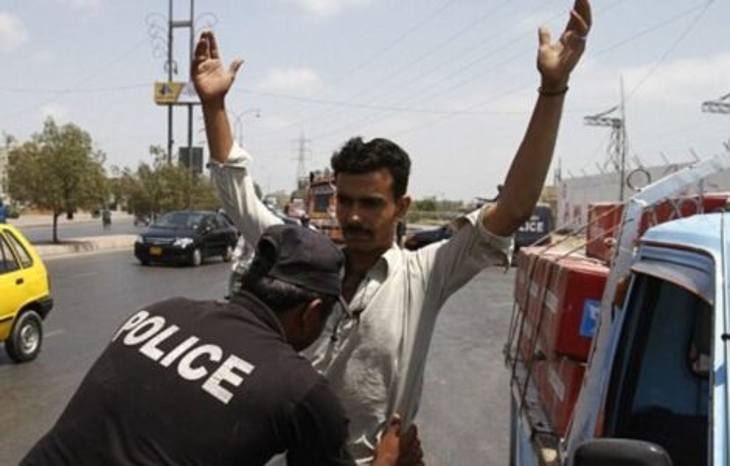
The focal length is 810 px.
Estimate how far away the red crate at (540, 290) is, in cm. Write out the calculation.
Endpoints: (550, 253), (531, 324)
Actual size ≈ 38.3 cm
Apparent size = sqrt((550 - 531)^2 + (324 - 253)^2) = 73 px
Distance from the camera = focal length * actual size / apparent size = 810 * 38.3 / 73 = 425.0 cm
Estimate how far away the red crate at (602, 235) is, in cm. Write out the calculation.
Endpoints: (608, 202), (597, 259)
Actual size ≈ 30.7 cm
Apparent size = sqrt((608 - 597)^2 + (259 - 202)^2) = 58 px
Distance from the camera = focal length * actual size / apparent size = 810 * 30.7 / 58 = 428.7 cm
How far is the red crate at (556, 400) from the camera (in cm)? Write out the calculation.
Endpoints: (580, 362), (558, 434)
Actual size ≈ 31.2 cm
Apparent size = sqrt((580 - 558)^2 + (434 - 362)^2) = 75 px
Distance from the camera = focal length * actual size / apparent size = 810 * 31.2 / 75 = 337.0 cm
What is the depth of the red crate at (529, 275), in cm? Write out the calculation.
Endpoints: (542, 246), (520, 306)
Actual size ≈ 39.8 cm
Apparent size = sqrt((542 - 520)^2 + (306 - 246)^2) = 64 px
Distance from the camera = focal length * actual size / apparent size = 810 * 39.8 / 64 = 503.7 cm
